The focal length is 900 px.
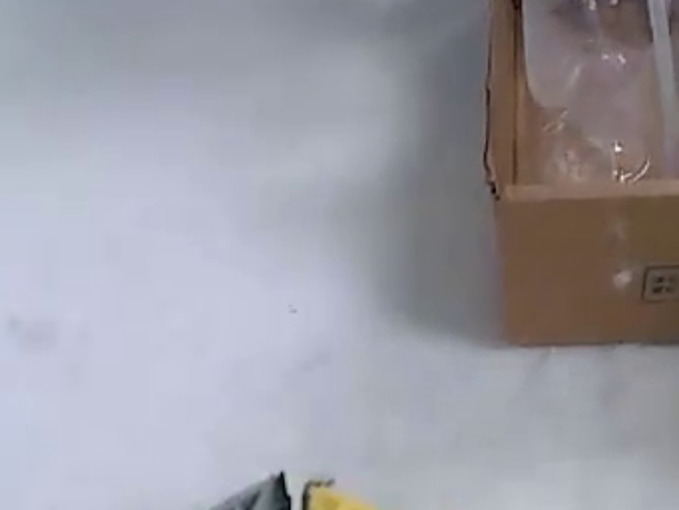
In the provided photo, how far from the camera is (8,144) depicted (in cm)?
37.0

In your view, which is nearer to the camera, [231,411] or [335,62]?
[231,411]

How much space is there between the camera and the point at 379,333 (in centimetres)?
26.7

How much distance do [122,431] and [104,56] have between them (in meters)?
0.195

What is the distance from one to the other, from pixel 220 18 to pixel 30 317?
0.539 feet

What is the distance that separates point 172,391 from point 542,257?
0.117 meters

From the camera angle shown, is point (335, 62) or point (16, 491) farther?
point (335, 62)

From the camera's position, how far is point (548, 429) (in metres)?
0.233

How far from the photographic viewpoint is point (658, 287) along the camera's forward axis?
228mm

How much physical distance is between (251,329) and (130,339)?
0.132 ft

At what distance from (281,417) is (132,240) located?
97 mm

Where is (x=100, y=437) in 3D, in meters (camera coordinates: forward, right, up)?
(0.263, -0.071, -0.054)

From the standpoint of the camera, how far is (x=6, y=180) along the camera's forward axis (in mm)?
354

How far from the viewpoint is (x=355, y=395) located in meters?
0.254

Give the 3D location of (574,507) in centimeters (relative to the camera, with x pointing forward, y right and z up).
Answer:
(21.8, 5.8, -6.2)

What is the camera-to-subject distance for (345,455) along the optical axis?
9.50 inches

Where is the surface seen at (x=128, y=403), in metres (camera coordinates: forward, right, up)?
(0.269, -0.064, -0.045)

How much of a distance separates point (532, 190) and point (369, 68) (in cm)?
15.5

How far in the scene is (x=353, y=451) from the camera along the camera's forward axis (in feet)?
0.794

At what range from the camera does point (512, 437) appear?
0.235 metres
